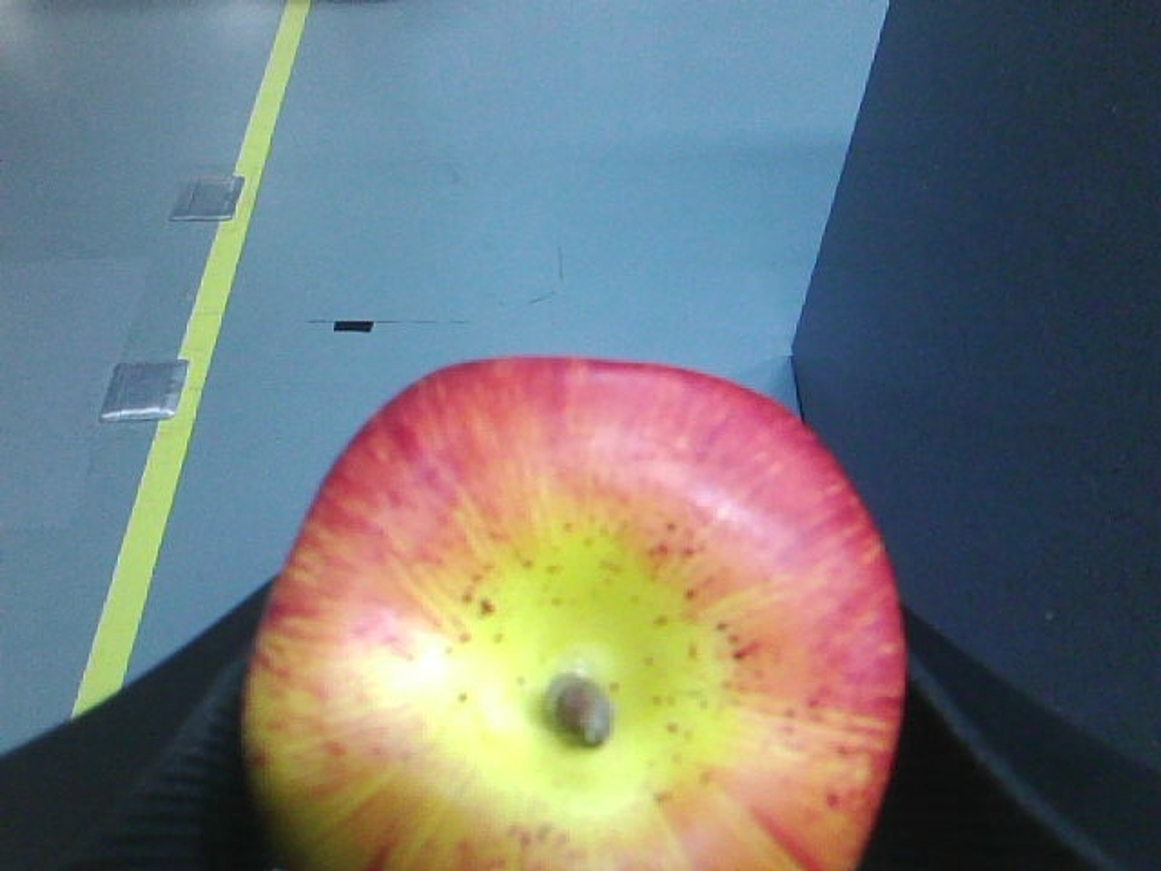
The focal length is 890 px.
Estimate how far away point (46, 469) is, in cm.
136.9
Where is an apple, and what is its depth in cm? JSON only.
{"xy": [583, 626], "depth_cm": 9.3}
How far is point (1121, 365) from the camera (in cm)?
55.3
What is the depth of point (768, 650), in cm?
9.1
